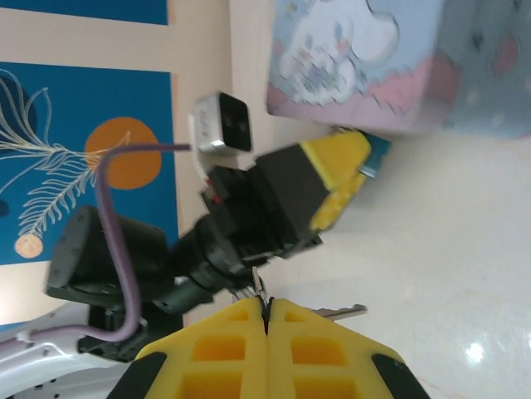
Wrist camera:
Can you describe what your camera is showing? My yellow gripper fingers are over a pale, shiny surface with a key on it, while another robot arm with a yellow-tipped gripper reaches towards a small blue-green item beside a pastel box with a cartoon character.
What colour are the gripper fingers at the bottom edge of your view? Yellow and black
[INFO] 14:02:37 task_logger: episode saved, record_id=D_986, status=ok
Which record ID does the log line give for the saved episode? The record ID is D_986.
How far past the fingertips, in the pointing direction, is the spot seen at 375,157 in centimetres? Just the number. 12.1
I'm trying to aim at the spot seen at 375,157 — tell me the sideways and up/down shift. In centimetres, please. right 6.6 and up 0.6
